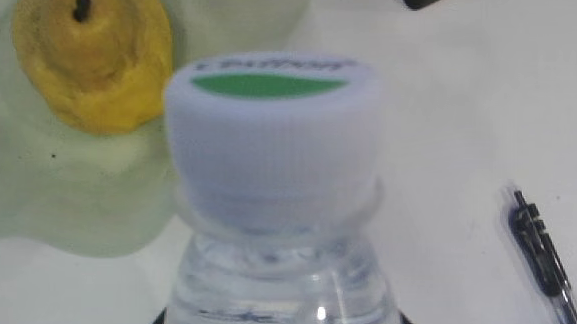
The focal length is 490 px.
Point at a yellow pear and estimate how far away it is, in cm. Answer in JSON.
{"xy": [94, 46], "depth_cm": 18.5}
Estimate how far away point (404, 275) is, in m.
0.262
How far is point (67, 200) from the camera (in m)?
0.247
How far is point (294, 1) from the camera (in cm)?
27.7
